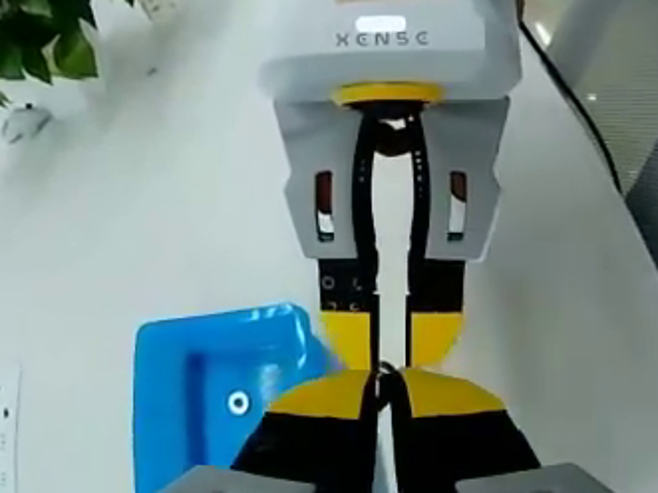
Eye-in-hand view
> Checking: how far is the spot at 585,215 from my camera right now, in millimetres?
Around 271 millimetres.
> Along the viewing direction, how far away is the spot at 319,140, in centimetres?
Around 15.1 centimetres.
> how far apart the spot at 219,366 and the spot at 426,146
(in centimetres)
That's roughly 22.3 centimetres.
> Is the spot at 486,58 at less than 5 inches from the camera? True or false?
true
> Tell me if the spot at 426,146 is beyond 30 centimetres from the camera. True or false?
false
